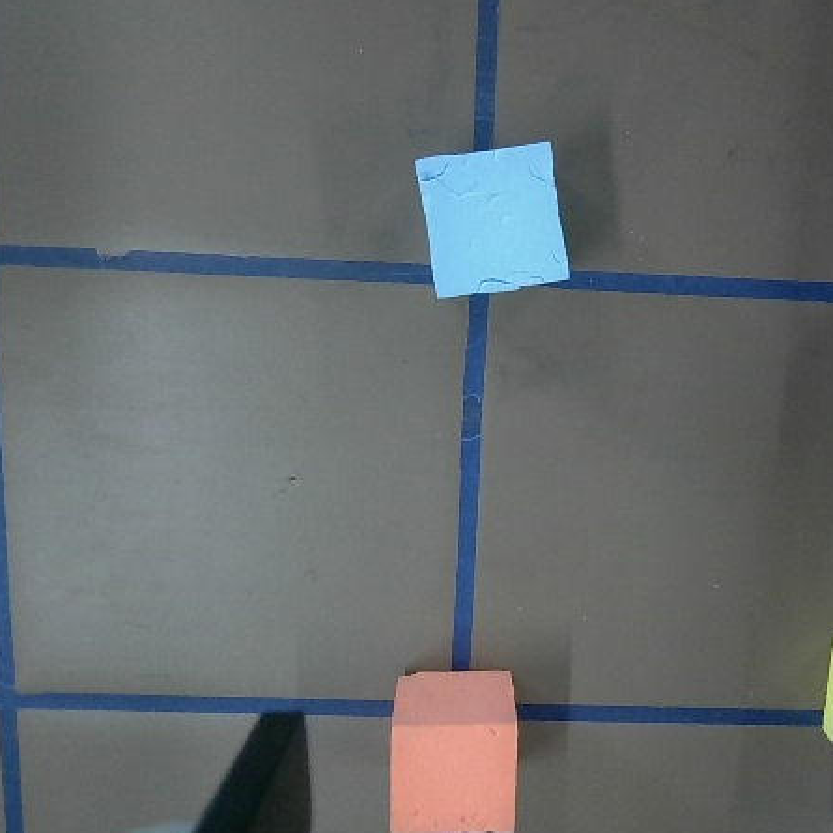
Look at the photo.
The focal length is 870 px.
Operator: How much is the width of the resting blue block, in meters? No need to be exact.
Robot: 0.06
